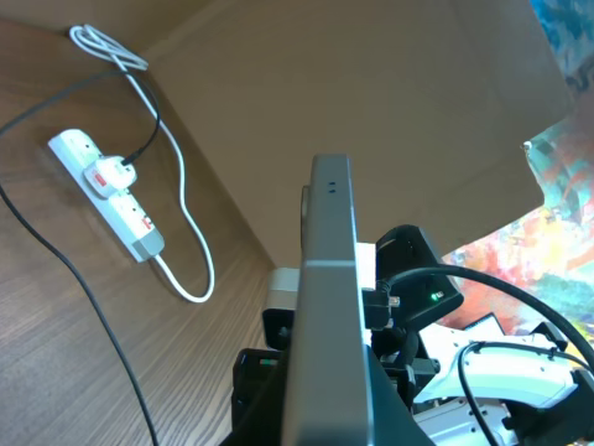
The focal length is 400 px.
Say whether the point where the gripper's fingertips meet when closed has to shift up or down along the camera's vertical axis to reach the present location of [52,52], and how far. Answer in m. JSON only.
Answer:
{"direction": "up", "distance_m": 0.304}

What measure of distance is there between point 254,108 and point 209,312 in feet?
1.58

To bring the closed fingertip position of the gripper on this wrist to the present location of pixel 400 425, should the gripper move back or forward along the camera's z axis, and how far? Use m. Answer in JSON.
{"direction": "back", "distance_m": 0.033}

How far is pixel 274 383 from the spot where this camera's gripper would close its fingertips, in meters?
0.02

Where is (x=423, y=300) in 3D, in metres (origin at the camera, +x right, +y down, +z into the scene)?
(0.087, 0.053, 0.270)

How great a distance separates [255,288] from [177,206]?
24.2 cm

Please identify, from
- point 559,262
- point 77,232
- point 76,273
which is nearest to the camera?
point 76,273

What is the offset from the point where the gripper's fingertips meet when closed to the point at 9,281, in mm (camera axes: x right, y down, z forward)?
(-290, 24, 322)

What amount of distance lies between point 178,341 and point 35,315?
0.662 ft

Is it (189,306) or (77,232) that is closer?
(77,232)

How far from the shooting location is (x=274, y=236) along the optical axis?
1.01m

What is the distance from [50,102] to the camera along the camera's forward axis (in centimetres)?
59.7

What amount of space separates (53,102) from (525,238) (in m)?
2.35

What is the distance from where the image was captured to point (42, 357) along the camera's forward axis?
40.5 cm

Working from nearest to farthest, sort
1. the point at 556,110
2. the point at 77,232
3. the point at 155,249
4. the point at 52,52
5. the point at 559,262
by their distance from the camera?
1. the point at 77,232
2. the point at 155,249
3. the point at 52,52
4. the point at 556,110
5. the point at 559,262

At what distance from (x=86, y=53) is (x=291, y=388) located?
2.783 feet

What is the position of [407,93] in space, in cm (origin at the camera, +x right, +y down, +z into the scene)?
(24.1, -28.0, 85.4)

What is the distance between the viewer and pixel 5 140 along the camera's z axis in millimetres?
499

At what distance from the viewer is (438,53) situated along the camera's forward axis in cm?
81.8

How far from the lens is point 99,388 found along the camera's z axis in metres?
0.44

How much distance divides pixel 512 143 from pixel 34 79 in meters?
0.89

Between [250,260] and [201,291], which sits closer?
[201,291]

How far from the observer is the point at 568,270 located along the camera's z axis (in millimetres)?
2221

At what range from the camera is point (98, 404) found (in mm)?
430

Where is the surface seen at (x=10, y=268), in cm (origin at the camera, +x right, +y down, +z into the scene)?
(-28.8, 4.6, 42.5)

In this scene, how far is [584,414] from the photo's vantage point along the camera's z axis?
1.200 feet

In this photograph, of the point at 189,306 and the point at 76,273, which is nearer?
the point at 76,273
